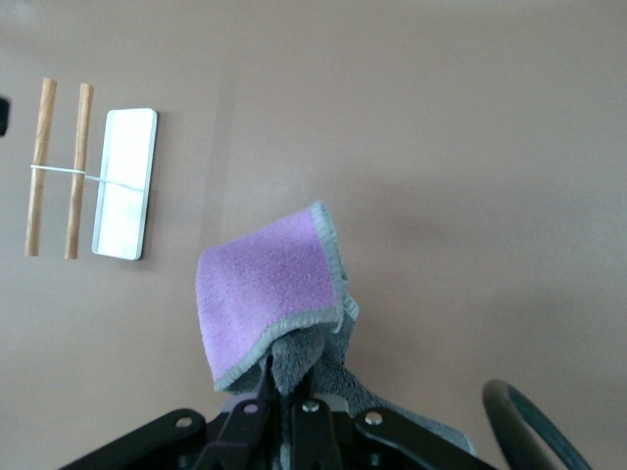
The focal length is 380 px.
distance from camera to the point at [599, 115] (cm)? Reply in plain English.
35.7 centimetres, roughly.
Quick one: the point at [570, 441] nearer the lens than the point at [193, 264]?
yes
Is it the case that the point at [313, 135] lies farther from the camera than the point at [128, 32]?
no
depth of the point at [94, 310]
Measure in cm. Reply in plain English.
Somewhere near 62.1 centimetres.
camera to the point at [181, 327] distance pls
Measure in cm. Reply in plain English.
54.4 centimetres from the camera.
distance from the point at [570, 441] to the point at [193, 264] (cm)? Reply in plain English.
That's roughly 48.1 centimetres.
